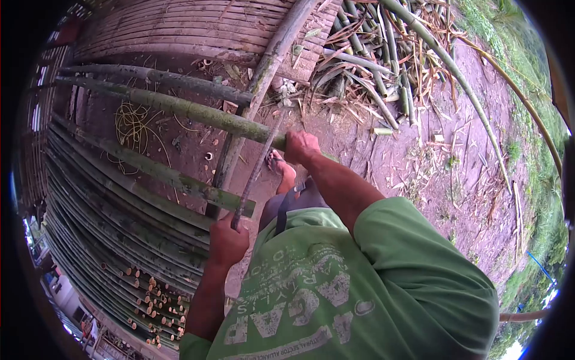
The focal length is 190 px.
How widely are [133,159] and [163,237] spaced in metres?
0.338

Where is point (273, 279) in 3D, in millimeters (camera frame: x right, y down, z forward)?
(-30, 152, 253)

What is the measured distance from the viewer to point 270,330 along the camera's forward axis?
166 millimetres

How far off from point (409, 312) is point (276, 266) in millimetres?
220

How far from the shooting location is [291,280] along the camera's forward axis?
0.235 metres

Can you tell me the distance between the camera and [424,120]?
1.153 metres

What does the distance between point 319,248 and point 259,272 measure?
0.114 meters

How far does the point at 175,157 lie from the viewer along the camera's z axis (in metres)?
1.116

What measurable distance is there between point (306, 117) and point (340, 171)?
861mm

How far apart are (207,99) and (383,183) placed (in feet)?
4.575

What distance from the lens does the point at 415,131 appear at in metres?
1.192

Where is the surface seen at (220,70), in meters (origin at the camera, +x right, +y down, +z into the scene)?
(-0.462, -0.701, 0.955)

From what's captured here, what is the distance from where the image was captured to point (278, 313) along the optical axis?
0.619ft

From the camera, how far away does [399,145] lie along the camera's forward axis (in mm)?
1213

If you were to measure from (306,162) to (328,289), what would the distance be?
0.980 feet

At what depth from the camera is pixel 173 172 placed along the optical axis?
0.543m

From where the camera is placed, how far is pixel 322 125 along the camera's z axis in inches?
44.61

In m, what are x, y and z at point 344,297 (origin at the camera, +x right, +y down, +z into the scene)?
(0.053, 0.121, 0.158)
